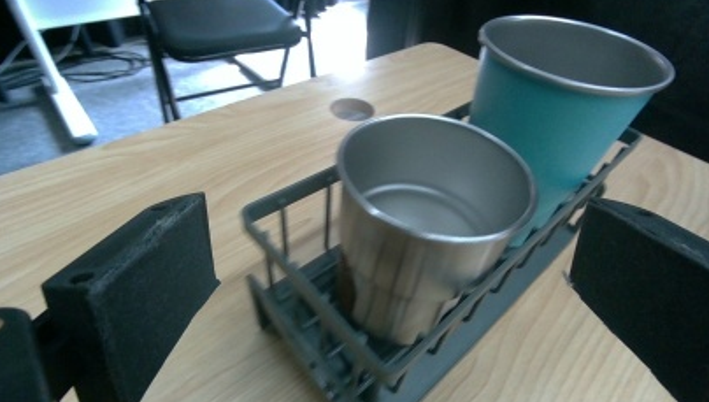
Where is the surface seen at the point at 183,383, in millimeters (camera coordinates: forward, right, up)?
(206, -93, -99)

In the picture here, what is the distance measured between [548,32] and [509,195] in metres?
0.111

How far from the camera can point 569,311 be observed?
0.258 m

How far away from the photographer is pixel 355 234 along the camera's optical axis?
0.141m

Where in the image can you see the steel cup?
(432,225)

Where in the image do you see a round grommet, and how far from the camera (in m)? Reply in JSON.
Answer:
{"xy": [351, 109], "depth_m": 0.428}

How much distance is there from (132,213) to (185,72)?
1.608 metres

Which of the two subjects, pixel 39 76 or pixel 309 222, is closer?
pixel 309 222

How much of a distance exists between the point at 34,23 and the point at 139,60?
45.7 cm

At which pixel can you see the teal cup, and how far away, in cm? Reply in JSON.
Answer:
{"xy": [558, 107], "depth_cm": 15.9}

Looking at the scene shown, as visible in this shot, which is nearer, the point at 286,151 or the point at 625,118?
the point at 625,118

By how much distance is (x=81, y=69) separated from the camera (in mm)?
1648

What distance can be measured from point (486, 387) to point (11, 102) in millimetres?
1907

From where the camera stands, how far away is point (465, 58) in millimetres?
560

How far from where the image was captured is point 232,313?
0.780 feet

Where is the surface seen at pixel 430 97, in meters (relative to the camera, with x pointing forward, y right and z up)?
(0.463, 0.093, 0.126)

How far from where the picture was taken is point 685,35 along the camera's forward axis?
0.971m

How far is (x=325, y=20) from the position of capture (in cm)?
232.1

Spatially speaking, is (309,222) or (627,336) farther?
(309,222)

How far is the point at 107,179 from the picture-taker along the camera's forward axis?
0.315 meters

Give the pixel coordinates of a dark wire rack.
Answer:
(309, 295)
